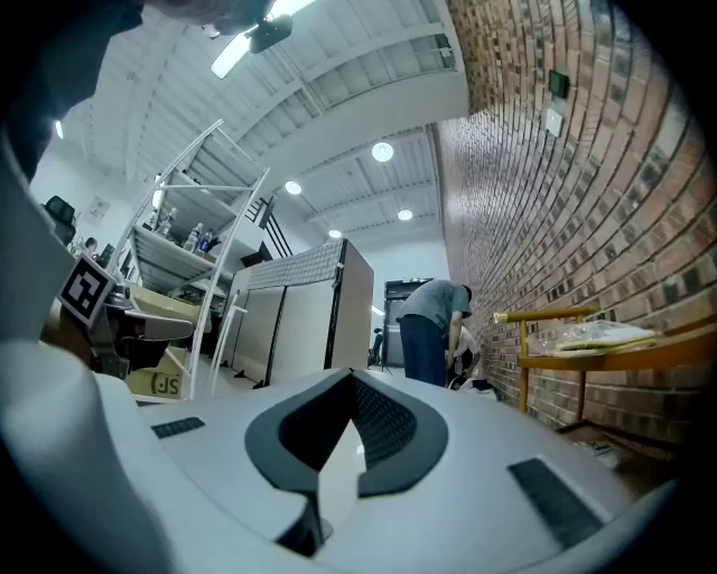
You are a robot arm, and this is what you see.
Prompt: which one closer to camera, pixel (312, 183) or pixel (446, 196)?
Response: pixel (446, 196)

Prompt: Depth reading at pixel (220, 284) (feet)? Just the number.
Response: 11.8

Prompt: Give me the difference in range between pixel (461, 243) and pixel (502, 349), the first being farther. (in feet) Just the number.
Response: 5.6

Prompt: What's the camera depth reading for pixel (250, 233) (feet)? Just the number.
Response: 11.2

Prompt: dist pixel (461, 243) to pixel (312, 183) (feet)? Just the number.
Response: 16.8

